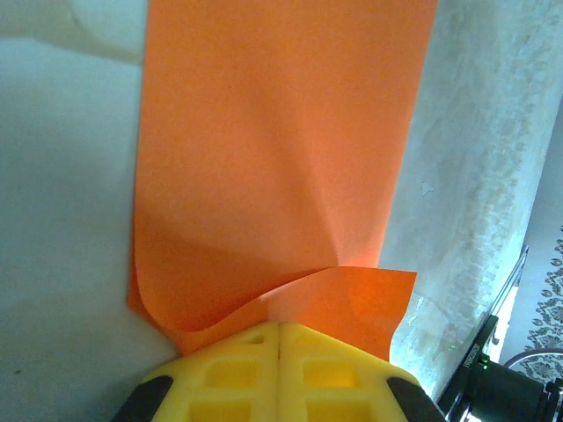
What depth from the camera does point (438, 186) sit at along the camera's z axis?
0.554 ft

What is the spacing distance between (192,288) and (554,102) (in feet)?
1.67

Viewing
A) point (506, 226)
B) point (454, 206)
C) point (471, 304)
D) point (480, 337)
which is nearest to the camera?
point (454, 206)

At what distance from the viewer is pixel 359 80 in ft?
0.32

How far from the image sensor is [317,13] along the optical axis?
0.257ft

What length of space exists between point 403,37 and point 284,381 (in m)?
0.11

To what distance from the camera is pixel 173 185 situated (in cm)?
6.2

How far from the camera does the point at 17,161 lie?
4.5cm

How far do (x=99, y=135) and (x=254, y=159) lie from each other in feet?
0.11

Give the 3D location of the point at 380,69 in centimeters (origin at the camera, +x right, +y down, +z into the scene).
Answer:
(3.2, -4.4, 10.4)

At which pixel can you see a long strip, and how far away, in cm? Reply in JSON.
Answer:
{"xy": [273, 158], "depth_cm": 7.9}

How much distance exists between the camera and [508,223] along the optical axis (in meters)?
0.36

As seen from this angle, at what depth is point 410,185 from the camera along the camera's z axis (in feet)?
0.47

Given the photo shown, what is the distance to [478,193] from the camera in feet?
0.77

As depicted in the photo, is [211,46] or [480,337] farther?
[480,337]

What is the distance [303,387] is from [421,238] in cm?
12.9

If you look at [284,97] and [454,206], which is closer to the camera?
[284,97]

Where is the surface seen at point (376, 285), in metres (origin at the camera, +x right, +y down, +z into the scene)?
(0.036, 0.025, 0.121)
